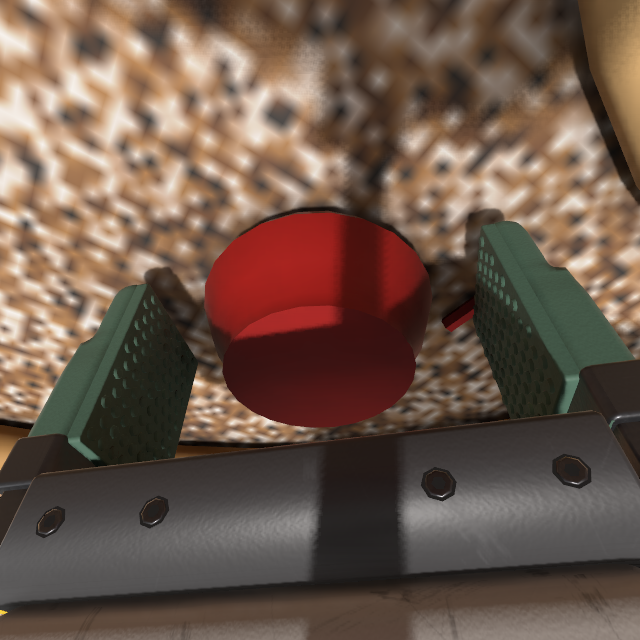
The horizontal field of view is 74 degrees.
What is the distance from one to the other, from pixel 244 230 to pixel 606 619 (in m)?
0.116

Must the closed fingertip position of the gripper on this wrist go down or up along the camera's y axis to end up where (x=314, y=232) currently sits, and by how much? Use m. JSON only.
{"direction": "up", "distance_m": 0.018}

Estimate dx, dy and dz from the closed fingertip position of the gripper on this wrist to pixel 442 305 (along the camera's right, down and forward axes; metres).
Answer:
(0.044, 0.000, 0.020)

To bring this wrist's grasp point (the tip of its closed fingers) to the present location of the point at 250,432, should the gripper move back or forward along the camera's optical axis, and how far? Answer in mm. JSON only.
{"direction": "forward", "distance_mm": 78}

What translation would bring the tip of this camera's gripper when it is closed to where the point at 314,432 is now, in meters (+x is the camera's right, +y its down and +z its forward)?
(-0.003, 0.062, 0.079)

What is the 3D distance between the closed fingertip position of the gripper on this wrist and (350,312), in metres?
0.028

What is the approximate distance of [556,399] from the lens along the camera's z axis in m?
0.080

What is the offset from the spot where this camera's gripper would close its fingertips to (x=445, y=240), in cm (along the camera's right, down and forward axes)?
(4.0, -2.0, 0.1)

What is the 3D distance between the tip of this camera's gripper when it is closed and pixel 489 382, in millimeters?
97

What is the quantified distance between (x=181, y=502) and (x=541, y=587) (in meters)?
0.050

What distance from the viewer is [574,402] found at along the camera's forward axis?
0.078 m

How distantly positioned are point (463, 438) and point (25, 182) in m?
0.129

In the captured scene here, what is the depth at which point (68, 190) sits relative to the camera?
0.119m

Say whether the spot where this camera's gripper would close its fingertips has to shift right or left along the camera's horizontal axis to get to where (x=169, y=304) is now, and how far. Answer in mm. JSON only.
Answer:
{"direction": "left", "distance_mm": 53}

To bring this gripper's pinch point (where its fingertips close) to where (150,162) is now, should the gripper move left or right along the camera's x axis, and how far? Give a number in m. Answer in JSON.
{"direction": "left", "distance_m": 0.045}

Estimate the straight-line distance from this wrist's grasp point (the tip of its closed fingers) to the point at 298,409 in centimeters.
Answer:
3.5

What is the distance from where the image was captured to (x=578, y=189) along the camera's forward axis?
120 millimetres

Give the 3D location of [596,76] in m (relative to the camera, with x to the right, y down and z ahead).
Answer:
(0.061, -0.054, 0.093)

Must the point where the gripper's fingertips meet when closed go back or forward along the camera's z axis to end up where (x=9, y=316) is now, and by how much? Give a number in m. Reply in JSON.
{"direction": "forward", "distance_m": 0.021}

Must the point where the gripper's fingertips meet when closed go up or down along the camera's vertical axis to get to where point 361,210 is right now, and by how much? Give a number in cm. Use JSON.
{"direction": "up", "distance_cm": 2.7}
